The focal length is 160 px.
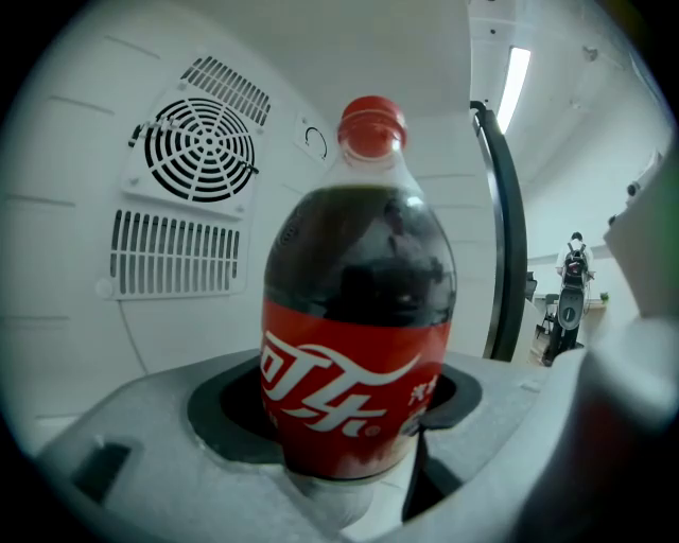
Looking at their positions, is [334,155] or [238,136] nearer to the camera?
[238,136]

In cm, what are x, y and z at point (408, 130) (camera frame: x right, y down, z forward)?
(9.6, -19.4, 17.2)

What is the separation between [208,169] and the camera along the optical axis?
7.8 centimetres

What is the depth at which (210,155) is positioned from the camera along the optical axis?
0.076m

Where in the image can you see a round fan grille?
(202, 149)

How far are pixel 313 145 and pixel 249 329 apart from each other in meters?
0.231

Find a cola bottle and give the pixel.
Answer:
(355, 350)

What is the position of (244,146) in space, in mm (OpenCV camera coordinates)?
(-77, -99, 98)

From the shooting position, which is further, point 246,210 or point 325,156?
point 325,156

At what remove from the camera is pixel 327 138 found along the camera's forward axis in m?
0.199

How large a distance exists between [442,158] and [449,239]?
0.105m

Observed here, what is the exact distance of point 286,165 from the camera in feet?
0.497

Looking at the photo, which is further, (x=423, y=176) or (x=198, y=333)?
(x=423, y=176)

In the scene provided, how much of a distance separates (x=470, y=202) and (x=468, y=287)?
0.097 m

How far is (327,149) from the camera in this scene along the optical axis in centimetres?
20.4

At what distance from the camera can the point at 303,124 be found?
159mm

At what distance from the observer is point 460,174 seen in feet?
0.483

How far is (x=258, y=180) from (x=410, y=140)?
0.657 ft

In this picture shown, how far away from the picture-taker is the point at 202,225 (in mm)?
91
